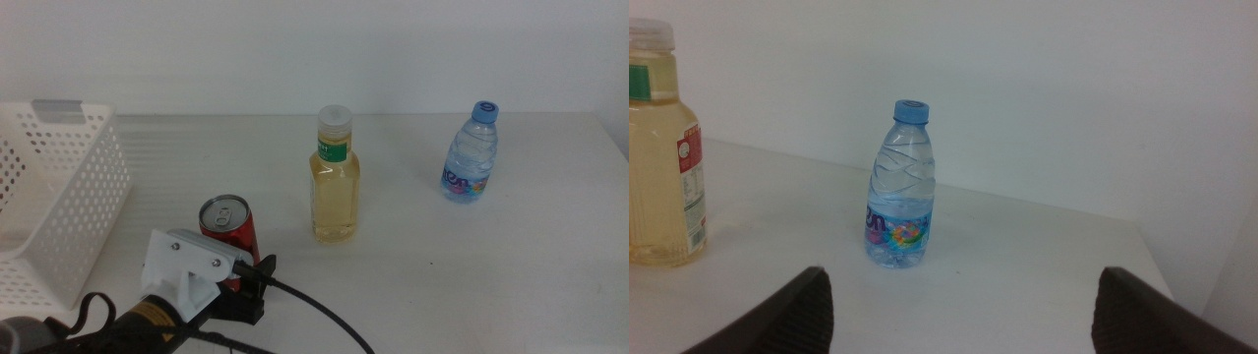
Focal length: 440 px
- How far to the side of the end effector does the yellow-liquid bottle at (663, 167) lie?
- 236mm left
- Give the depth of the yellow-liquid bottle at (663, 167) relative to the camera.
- approximately 366mm
